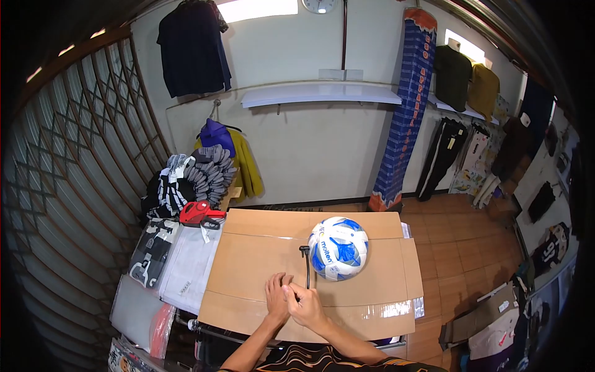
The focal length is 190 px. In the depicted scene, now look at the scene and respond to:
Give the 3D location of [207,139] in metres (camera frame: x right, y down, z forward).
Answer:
(-0.650, -0.382, 1.290)

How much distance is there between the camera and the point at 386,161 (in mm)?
1470

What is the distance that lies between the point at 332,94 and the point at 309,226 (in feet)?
3.742

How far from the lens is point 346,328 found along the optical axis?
0.468 metres

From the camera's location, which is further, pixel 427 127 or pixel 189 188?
pixel 427 127

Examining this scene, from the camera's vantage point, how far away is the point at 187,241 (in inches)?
28.35

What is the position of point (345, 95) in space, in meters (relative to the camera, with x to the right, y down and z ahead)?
(0.430, -0.792, 1.398)

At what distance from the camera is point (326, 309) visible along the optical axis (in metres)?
0.524

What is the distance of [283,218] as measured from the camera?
77.0 cm

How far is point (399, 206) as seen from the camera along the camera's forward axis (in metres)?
1.847

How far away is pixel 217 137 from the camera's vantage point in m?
1.235

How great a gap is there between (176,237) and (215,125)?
0.830 metres

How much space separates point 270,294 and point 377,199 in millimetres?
1391

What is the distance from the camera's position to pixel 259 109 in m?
1.458

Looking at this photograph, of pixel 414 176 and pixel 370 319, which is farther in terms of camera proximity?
pixel 414 176

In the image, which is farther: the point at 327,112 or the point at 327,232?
the point at 327,112

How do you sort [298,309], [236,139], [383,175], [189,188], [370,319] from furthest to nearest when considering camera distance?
[383,175] → [236,139] → [189,188] → [370,319] → [298,309]

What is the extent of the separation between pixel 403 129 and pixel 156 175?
1797 mm

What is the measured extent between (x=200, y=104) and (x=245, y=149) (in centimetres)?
62.1

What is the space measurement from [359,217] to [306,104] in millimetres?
1121

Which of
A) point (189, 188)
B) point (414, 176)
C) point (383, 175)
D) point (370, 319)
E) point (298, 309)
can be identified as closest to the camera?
point (298, 309)

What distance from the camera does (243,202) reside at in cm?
188.9

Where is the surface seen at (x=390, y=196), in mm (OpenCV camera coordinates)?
(940, 53, 1681)
